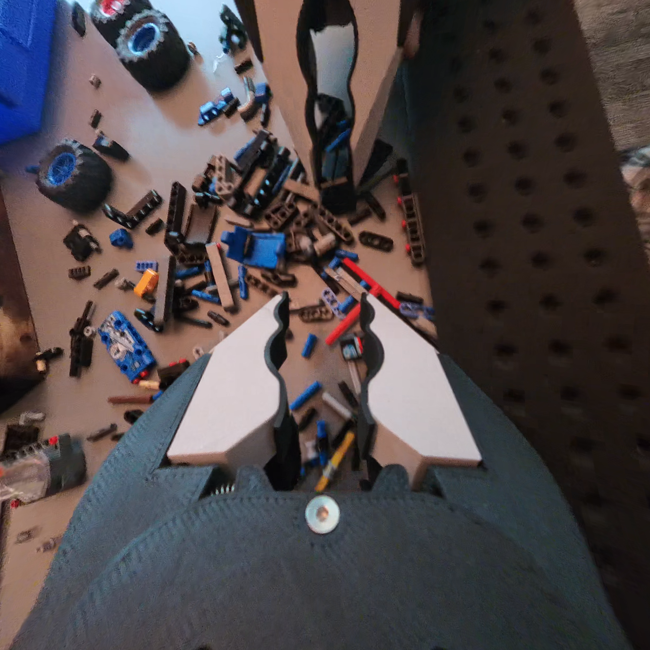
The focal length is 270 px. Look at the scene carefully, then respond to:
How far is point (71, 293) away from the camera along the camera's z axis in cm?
23.7

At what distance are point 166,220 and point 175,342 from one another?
97mm

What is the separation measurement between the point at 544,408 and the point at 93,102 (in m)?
0.444

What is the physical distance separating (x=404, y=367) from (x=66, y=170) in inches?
12.63

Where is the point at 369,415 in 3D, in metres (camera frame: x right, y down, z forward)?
(0.012, 0.024, 0.072)

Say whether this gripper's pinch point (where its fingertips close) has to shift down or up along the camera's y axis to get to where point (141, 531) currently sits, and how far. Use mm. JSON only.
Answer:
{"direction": "down", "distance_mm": 54}

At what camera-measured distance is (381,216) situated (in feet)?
0.586

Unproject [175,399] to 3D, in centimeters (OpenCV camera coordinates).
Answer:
(-4.2, 2.1, 7.6)

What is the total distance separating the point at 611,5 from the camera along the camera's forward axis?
876 mm

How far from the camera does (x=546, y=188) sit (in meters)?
0.141

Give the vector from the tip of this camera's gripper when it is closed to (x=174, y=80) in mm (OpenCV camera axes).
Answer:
(-136, -205, 94)

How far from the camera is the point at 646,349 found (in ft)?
0.399

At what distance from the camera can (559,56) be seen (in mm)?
152

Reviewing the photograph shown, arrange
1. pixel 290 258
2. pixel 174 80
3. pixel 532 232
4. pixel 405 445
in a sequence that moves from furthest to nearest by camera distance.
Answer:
pixel 174 80, pixel 290 258, pixel 532 232, pixel 405 445

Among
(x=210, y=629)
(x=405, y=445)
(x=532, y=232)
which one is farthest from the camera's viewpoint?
(x=532, y=232)

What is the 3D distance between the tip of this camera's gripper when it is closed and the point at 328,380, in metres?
0.055

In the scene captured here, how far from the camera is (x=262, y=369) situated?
0.282ft

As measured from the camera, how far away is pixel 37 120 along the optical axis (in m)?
0.274

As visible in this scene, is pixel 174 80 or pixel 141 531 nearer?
pixel 141 531

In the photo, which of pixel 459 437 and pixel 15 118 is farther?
pixel 15 118

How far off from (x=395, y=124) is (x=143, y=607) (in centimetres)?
24.8

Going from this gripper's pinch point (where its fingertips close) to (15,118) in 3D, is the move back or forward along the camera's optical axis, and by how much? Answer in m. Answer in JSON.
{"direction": "forward", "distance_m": 0.113}

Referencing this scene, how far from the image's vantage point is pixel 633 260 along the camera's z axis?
129 millimetres

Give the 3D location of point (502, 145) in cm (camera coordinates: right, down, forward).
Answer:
(9.8, -9.9, 15.0)

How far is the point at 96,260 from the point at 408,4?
0.901 ft

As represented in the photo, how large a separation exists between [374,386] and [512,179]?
5.67 inches
